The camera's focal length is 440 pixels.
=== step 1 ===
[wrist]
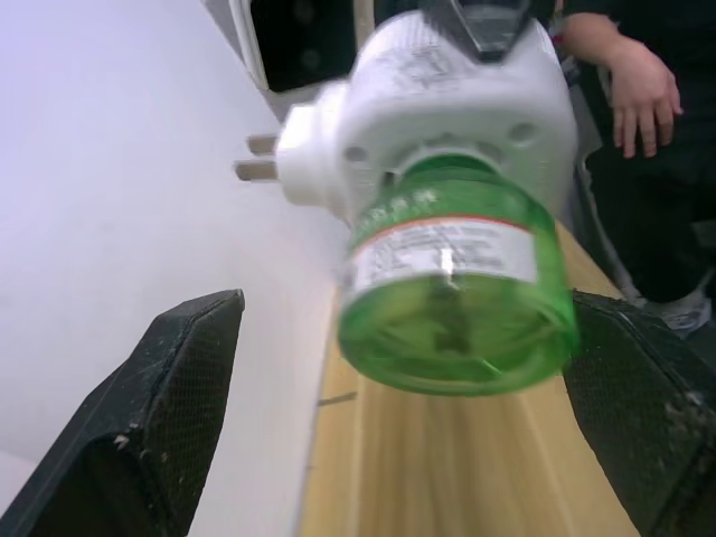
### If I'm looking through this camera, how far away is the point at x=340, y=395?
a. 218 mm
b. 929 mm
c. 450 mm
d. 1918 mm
c.

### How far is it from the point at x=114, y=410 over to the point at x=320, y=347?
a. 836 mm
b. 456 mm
b.

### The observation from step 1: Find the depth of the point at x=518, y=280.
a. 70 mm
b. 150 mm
a.

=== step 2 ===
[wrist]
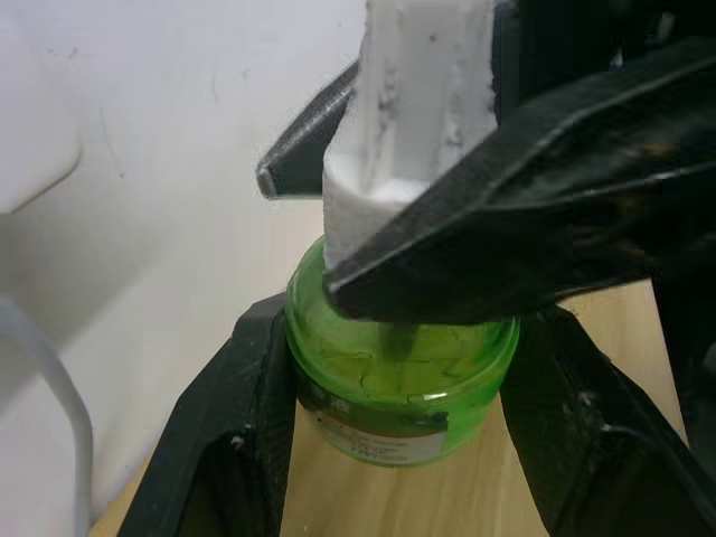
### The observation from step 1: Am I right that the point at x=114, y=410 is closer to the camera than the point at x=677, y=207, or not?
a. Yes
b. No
a.

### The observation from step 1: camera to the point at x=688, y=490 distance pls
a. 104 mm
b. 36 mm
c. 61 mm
c.

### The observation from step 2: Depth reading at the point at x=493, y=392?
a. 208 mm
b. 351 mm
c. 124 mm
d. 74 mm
d.

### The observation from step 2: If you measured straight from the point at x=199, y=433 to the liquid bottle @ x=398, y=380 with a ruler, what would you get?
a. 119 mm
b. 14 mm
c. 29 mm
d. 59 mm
c.

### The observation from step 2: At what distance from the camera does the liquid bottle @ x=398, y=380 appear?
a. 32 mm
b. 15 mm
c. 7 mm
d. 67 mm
d.

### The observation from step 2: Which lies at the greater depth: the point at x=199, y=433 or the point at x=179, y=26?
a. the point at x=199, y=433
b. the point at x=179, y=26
b.

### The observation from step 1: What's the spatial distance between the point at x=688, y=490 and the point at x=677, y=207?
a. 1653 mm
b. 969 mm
b.

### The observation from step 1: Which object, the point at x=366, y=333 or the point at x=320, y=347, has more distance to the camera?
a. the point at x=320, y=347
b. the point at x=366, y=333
a.

